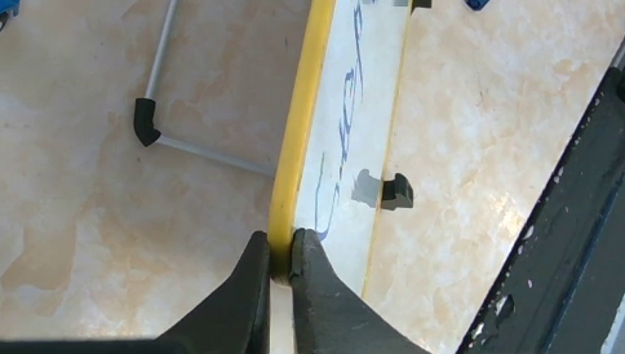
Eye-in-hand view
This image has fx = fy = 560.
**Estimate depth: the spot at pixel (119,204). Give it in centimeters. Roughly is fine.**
29 cm

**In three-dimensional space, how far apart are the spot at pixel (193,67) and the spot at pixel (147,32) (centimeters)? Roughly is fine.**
3 cm

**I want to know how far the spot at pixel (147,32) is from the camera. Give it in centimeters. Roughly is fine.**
31 cm

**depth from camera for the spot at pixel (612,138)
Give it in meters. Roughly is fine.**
0.52 m

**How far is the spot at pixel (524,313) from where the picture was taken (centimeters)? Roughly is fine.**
43 cm

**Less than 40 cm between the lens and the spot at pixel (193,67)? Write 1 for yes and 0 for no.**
1

